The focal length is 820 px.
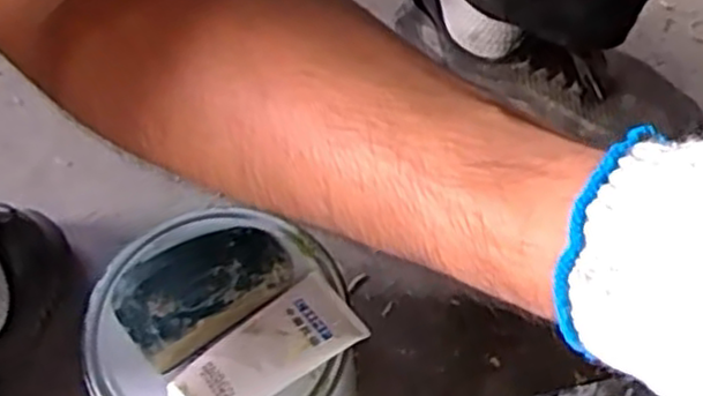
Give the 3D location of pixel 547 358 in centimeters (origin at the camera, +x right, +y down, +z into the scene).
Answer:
(15.2, 12.5, 62.6)

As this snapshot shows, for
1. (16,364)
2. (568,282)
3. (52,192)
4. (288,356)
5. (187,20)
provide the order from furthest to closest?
(52,192), (16,364), (288,356), (187,20), (568,282)

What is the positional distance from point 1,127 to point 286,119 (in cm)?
57.4

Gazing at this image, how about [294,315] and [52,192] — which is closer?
[294,315]

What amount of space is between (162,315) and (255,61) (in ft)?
0.92

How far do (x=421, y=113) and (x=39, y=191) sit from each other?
1.843ft

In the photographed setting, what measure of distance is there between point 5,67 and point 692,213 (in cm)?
73.1

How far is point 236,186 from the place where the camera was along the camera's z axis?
9.88 inches

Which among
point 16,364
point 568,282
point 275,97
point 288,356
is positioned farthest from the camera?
point 16,364

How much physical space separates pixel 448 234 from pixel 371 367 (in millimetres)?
434

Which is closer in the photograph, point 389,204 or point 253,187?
point 389,204

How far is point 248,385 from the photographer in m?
0.45

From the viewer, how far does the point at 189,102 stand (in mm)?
251

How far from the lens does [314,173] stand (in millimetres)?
223

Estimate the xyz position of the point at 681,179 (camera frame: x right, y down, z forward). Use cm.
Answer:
(6.4, -0.4, 15.6)

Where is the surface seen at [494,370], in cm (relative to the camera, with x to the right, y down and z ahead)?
(10.6, 12.8, 60.2)

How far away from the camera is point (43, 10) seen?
0.28 metres

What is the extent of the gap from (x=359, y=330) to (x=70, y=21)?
0.26 m

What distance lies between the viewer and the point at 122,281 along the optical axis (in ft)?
1.66

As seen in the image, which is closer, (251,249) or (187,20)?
(187,20)

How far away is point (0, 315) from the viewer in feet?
1.85

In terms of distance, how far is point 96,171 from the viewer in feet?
2.32

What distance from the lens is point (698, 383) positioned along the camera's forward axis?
157 mm
